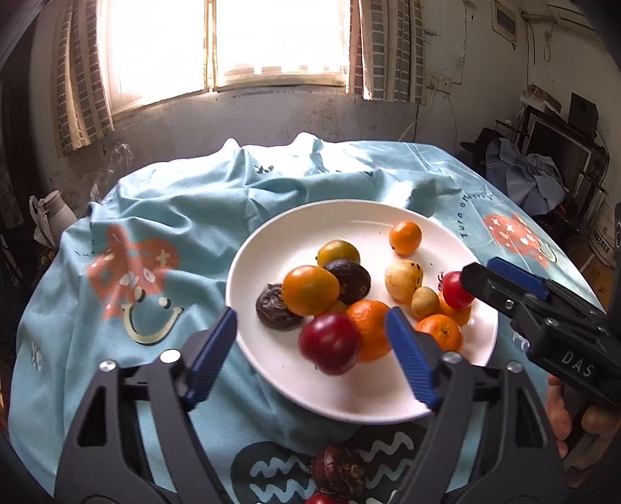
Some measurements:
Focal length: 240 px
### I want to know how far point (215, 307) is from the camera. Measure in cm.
about 19.4 cm

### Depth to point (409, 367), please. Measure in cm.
about 7.4 cm

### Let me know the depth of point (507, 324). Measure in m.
about 0.180 m

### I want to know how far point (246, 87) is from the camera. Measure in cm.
about 76.4 cm

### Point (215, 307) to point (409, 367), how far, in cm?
about 17.0 cm

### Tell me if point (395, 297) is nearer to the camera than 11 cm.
no

